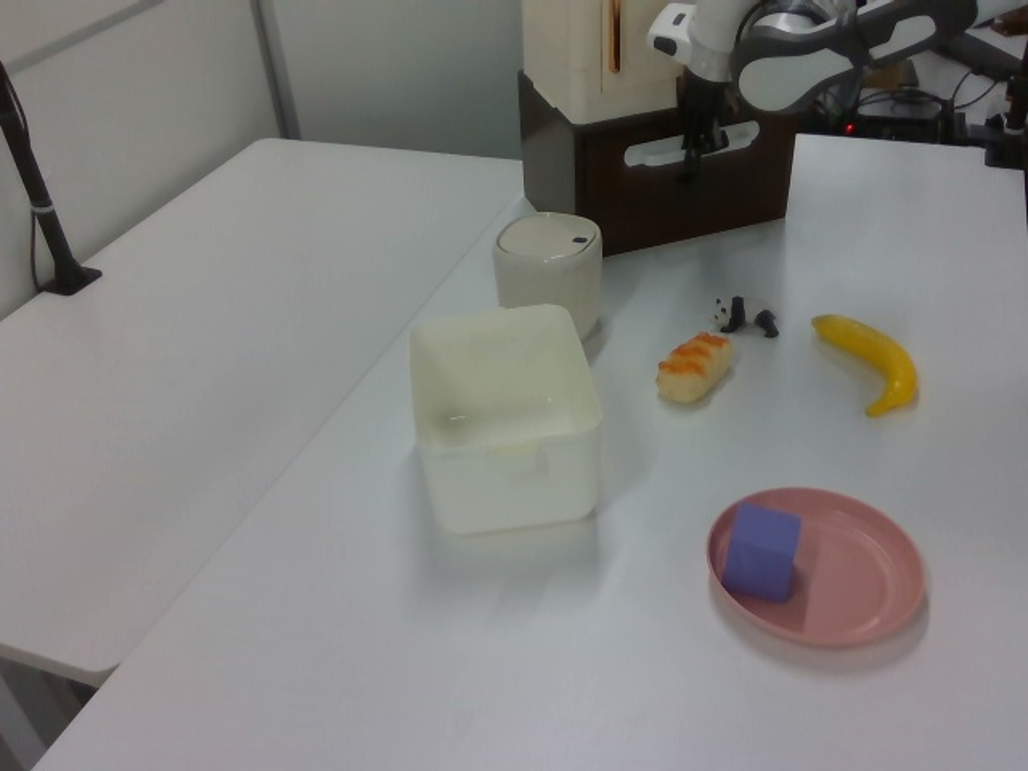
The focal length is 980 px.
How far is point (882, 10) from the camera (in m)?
0.959
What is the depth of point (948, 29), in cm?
94.1
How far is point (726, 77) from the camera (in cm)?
119.1
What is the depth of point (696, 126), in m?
1.296
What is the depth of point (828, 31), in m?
0.997
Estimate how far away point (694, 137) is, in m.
1.315
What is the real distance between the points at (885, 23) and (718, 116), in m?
0.320
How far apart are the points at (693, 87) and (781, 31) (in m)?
0.203
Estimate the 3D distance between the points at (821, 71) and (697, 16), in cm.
19.6
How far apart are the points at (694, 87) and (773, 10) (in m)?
0.174
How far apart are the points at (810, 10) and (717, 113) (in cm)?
21.9
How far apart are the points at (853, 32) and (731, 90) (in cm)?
25.8
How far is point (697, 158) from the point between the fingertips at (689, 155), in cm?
2.2
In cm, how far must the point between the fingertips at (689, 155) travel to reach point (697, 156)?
2.7
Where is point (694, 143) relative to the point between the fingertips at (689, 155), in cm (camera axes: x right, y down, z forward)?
-0.3, -0.3, -5.3
